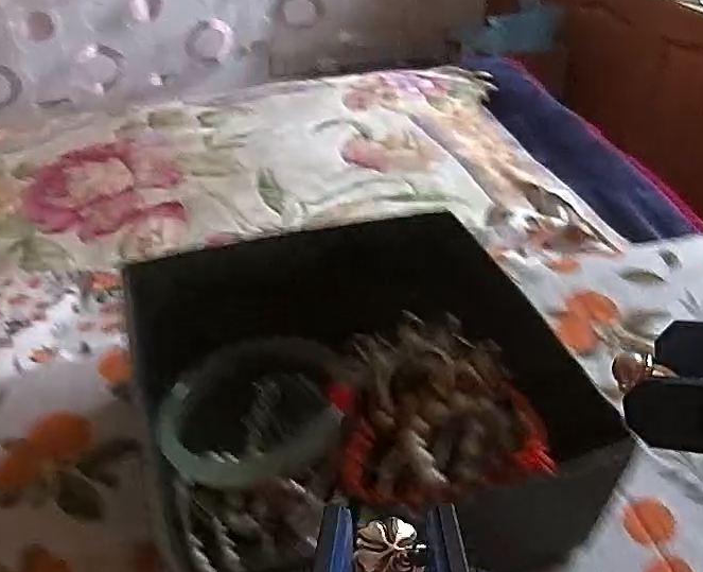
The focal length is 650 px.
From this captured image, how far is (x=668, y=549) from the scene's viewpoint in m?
0.19

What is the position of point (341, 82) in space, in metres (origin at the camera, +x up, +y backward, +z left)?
(0.409, -1.265, 0.022)

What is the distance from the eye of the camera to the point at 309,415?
0.761ft

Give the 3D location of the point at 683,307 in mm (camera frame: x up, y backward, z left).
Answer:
(-7, -301, -168)

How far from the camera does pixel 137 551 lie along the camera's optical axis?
0.19 meters

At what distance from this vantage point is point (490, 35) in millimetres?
1679

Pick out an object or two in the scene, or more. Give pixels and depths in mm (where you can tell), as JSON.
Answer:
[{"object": "floral quilt", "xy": [179, 171], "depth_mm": 978}, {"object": "green bangle", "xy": [190, 452]}, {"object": "black open box", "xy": [587, 479], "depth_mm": 157}]

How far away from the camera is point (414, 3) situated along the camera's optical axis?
197.3 cm

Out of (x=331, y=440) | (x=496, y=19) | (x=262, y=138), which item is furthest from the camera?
(x=496, y=19)

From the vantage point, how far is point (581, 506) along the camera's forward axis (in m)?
0.17

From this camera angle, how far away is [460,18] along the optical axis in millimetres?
2067

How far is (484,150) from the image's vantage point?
3.537ft

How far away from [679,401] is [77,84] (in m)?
1.97

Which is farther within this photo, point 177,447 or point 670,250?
point 670,250

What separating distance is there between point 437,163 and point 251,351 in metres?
0.81

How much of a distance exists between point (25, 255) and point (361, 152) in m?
0.54

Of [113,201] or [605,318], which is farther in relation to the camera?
[113,201]

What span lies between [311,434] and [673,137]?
1.58m
